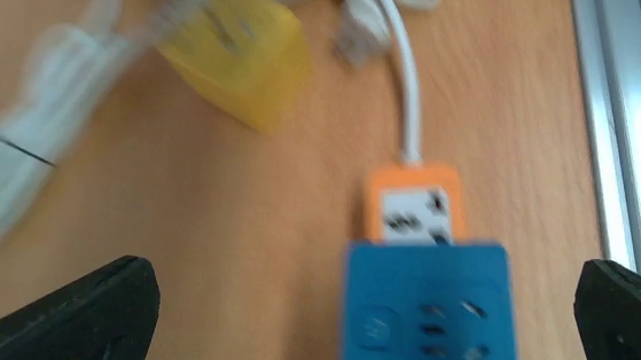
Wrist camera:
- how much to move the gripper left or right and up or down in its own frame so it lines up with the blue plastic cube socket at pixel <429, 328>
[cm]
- Right 2.1 centimeters and down 5.5 centimeters
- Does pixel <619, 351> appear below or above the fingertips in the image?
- Below
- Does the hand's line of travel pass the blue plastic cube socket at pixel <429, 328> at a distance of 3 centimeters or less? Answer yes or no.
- No
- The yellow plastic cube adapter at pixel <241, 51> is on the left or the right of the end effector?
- Left
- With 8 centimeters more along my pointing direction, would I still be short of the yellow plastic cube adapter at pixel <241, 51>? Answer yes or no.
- Yes
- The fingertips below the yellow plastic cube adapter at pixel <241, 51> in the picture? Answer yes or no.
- Yes
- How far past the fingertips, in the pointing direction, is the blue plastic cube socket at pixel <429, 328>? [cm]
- 3.5 centimeters
